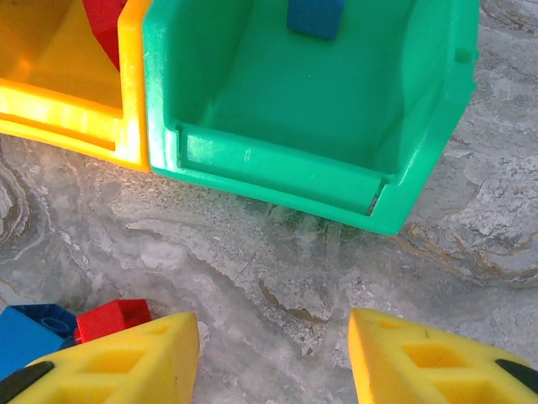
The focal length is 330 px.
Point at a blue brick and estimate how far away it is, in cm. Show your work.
Location: (315, 17)
Endpoints: (287, 20), (340, 20)
Span in the image = 340 − 287 = 53 px
True span ≈ 3.2 cm
Depth = focal length × true span ÷ span in the image = 330 × 3.2 ÷ 53 = 19.9 cm
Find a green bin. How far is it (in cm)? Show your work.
Location: (277, 160)
Endpoints: (149, 117), (460, 117)
Span in the image = 460 − 149 = 311 px
True span ≈ 12.2 cm
Depth = focal length × true span ÷ span in the image = 330 × 12.2 ÷ 311 = 12.9 cm
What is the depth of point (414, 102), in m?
0.140
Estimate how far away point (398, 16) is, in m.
0.213
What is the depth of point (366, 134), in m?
0.191
